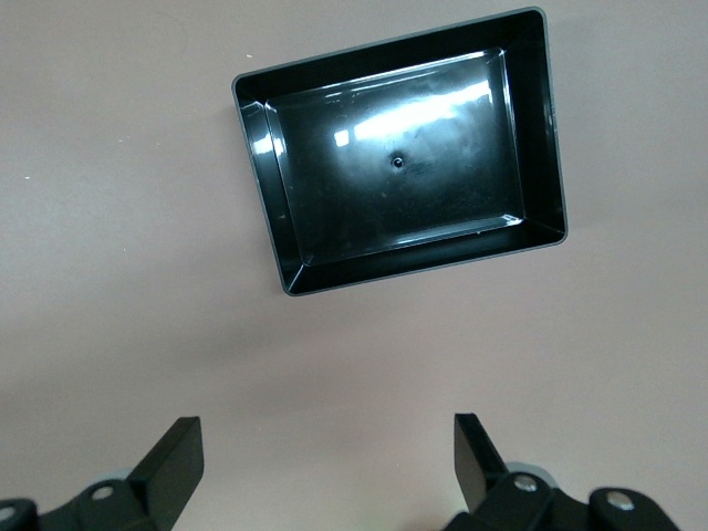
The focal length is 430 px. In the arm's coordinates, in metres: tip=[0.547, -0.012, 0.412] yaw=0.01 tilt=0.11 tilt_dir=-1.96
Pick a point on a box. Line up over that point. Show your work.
Box: pixel (401, 155)
Where the gripper would land: (359, 244)
Offset right in the image ≈ 0.055 m
Offset up in the image ≈ 0.114 m
Image right, in the arm's axes = (cos(yaw), sin(yaw)) = (cos(0.01), sin(0.01)) = (1.000, 0.010)
Image up, in the arm's axes = (-sin(yaw), cos(yaw)) = (-0.010, 1.000)
Move = offset right · image right + offset up · image up = 0.055 · (1.000, 0.010) + 0.114 · (-0.010, 1.000) = (0.054, 0.115) m
Goal = tip + move = (0.547, -0.012) + (0.054, 0.115) = (0.601, 0.103) m
Distance to move = √(0.054² + 0.115²) = 0.127 m
Lined up to begin with (within 0.02 m)? 0.127 ≥ 0.02, so no
